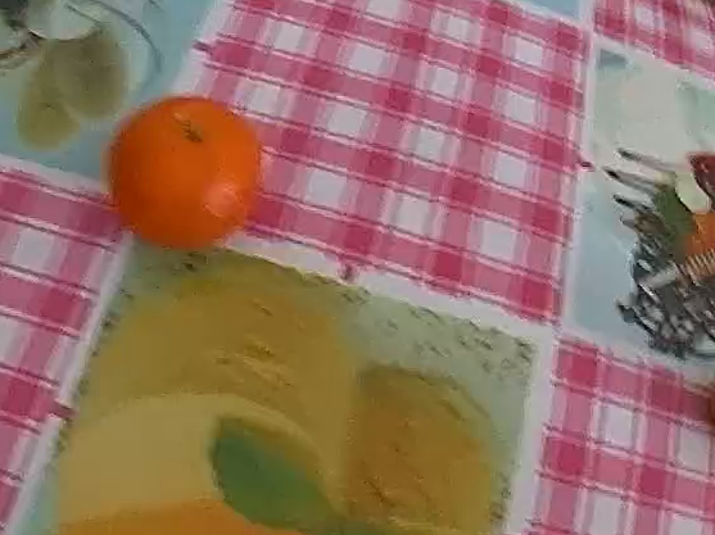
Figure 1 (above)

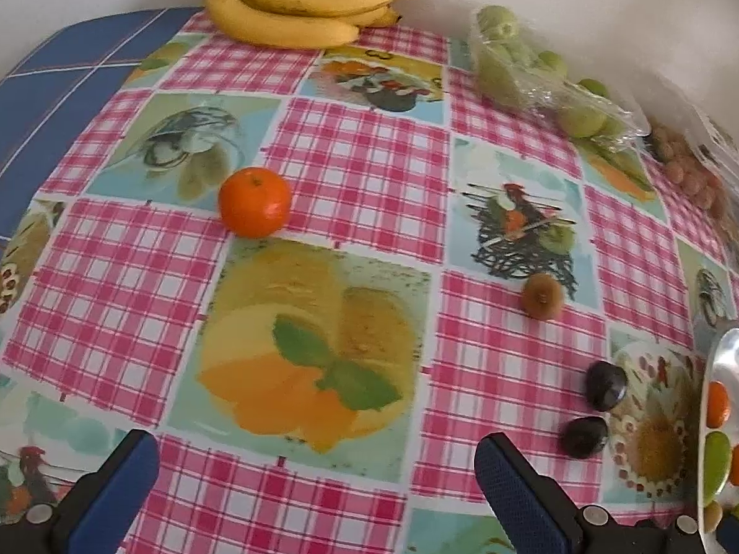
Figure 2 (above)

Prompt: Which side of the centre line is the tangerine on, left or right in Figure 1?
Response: left

